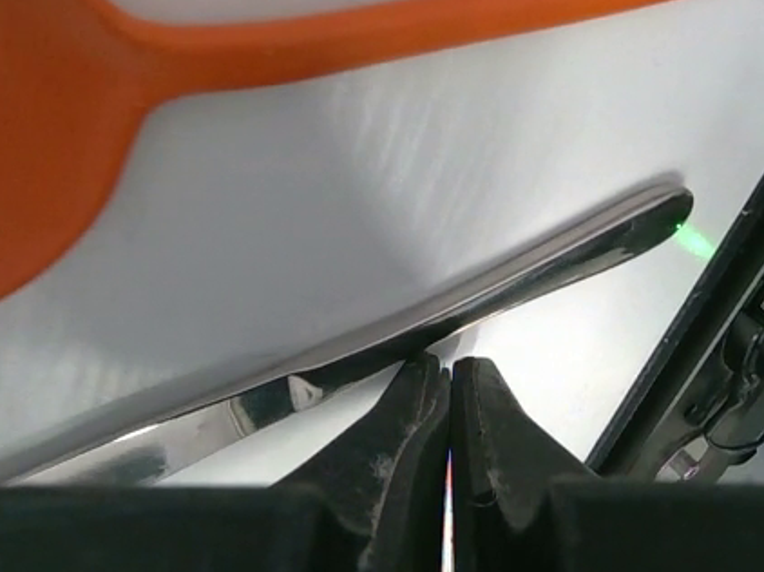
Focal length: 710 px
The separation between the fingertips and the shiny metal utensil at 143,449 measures 2.4 inches.
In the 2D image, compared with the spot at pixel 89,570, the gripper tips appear higher.
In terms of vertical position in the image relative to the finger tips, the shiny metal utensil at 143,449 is further down.
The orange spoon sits 3.8 inches from the gripper's fingertips.
